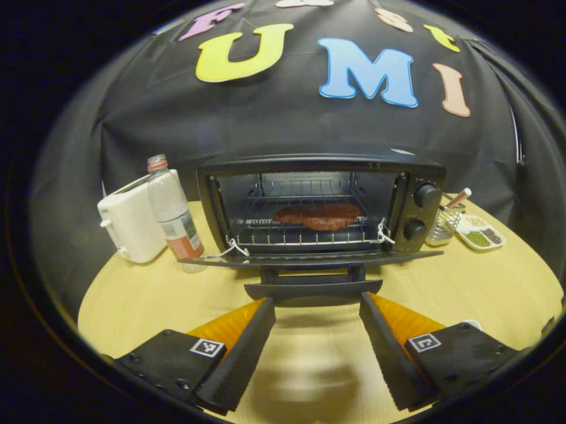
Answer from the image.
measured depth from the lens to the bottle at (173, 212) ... 271 millimetres
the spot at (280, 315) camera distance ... 233 millimetres
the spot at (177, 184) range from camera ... 278 millimetres
